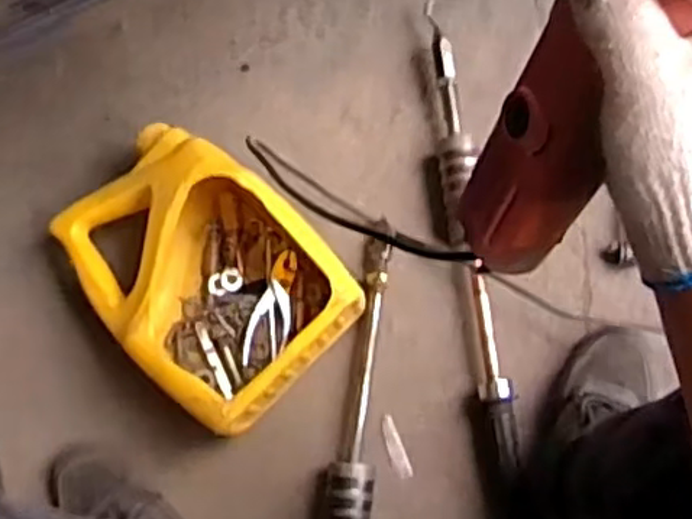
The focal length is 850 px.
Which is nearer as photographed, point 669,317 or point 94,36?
point 669,317

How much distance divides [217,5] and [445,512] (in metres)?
0.62

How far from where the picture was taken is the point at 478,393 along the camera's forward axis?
874 mm

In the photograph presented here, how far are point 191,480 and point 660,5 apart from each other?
73.2 cm

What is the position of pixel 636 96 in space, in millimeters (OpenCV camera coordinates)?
(110, -62, 312)

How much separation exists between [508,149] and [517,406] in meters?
0.52

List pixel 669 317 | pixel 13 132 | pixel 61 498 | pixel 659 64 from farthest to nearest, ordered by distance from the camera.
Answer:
pixel 13 132 > pixel 61 498 > pixel 669 317 > pixel 659 64

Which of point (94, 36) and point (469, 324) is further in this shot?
point (94, 36)

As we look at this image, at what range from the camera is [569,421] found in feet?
2.60

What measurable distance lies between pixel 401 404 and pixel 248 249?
0.23 metres

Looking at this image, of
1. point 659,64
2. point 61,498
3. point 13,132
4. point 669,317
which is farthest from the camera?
point 13,132

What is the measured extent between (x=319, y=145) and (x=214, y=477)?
1.237 ft

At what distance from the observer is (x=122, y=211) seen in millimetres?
877

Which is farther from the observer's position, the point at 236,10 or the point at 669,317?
the point at 236,10

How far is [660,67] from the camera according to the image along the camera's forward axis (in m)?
0.31

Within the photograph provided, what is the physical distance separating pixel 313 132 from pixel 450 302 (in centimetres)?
25.2

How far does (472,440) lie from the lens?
878mm

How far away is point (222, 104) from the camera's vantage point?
0.98 m

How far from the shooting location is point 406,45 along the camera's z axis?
0.98m

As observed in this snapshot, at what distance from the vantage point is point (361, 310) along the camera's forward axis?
34.44 inches

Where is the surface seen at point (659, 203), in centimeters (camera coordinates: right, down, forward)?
(12.6, -2.3, 33.2)

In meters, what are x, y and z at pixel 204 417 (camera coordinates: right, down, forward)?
(-0.129, 0.146, 0.808)

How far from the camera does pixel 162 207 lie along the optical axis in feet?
2.81
